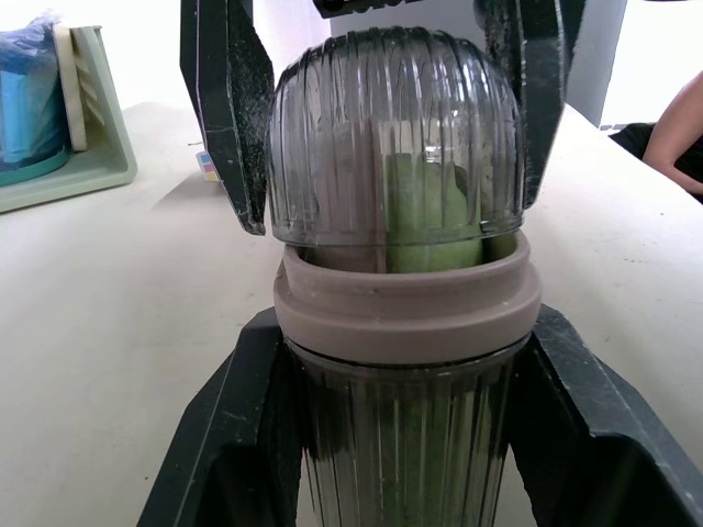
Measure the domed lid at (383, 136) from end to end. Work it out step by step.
Real size ≈ 3.8 cm
Opposite edges: (269, 140), (522, 133)
Apparent size = √((522 − 269)² + (140 − 133)²) = 253 px
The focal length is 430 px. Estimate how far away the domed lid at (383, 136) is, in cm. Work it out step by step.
Depth = focal length × real size / apparent size = 430 × 3.8 / 253 = 6.5 cm
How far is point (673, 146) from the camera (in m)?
0.899
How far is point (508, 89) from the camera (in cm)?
6.4
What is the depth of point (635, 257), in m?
0.219
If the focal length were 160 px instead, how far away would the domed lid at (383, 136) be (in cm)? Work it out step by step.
Depth = focal length × real size / apparent size = 160 × 3.8 / 253 = 2.4 cm
